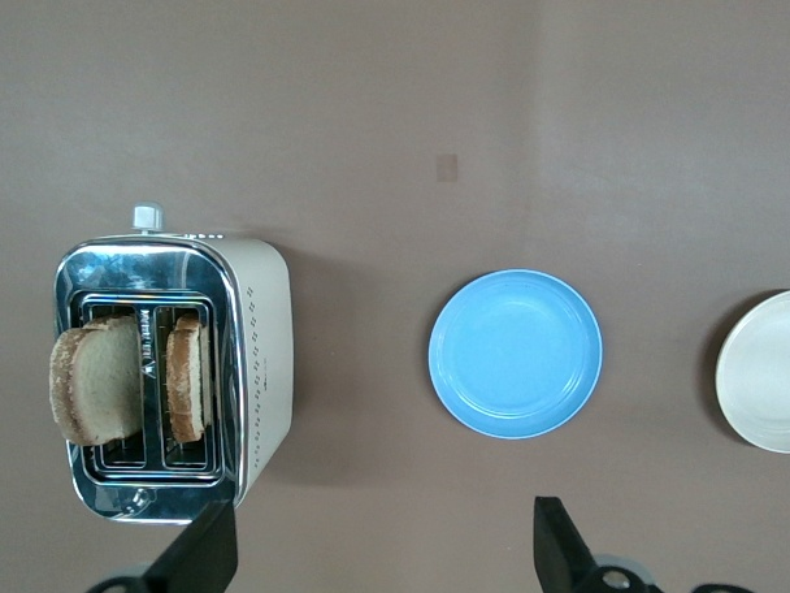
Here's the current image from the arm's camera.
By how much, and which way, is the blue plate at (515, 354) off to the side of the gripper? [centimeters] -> 12.1 cm to the right.
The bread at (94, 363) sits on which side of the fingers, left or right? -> Left, judging by the image.
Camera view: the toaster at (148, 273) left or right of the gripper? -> It's left for the toaster at (148, 273).
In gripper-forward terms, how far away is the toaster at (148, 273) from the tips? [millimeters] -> The toaster at (148, 273): 242 mm.
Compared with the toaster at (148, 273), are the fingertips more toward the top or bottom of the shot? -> The fingertips are nearer the bottom of the shot than the toaster at (148, 273).
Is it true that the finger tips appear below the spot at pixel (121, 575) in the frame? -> No.
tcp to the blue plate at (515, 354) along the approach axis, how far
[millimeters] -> I'd say 427 mm.
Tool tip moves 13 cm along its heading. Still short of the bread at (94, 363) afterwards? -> yes
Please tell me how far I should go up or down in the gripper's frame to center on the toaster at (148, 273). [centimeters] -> Go 7.6 cm up.
